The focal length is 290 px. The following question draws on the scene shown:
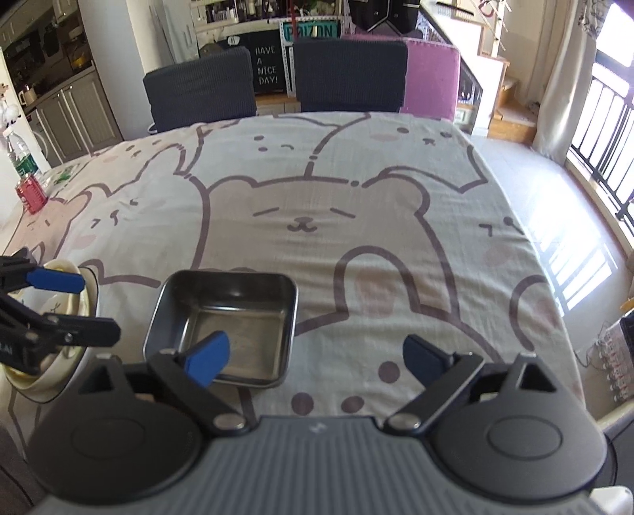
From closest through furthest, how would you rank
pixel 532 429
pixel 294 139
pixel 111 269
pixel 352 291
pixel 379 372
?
pixel 532 429 < pixel 379 372 < pixel 352 291 < pixel 111 269 < pixel 294 139

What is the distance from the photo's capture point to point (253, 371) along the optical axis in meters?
0.259

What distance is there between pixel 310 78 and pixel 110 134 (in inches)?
84.44

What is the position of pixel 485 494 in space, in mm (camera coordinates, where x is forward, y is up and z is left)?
(33, -38, -29)

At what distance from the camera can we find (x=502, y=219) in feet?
1.170

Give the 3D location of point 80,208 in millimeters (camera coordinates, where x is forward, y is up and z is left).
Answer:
(442, 122, 473)

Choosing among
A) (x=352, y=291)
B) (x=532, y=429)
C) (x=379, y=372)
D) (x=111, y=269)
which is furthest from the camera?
(x=111, y=269)

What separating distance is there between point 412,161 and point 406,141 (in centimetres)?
6.8

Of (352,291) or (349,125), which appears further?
(349,125)

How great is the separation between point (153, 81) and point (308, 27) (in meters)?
1.217

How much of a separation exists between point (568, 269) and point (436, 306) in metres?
1.565

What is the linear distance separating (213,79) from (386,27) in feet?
4.157

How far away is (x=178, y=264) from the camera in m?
0.342

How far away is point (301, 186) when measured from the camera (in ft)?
1.359

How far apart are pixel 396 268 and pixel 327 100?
0.852m

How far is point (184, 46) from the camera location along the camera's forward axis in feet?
5.801

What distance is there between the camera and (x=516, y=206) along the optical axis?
1.470 m

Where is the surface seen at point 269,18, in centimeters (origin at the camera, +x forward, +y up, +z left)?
(136.8, 161.1, 30.5)

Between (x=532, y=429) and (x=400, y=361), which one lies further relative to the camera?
(x=400, y=361)

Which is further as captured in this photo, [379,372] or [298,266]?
[298,266]

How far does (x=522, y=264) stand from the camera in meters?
0.310

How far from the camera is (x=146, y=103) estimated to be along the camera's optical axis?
68.29 inches

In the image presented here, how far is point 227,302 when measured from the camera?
0.975ft
